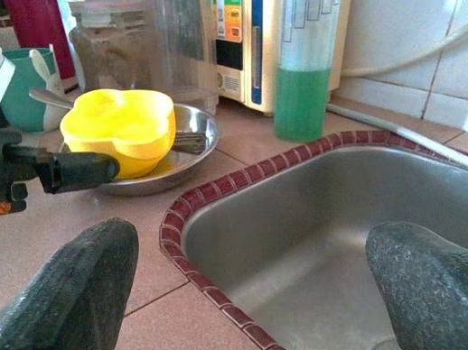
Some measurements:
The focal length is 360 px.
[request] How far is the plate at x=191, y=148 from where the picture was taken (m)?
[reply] 0.358
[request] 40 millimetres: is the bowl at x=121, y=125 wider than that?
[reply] Yes
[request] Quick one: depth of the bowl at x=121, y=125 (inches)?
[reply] 13.7
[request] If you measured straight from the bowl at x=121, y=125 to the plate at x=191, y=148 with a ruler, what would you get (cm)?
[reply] 7.1
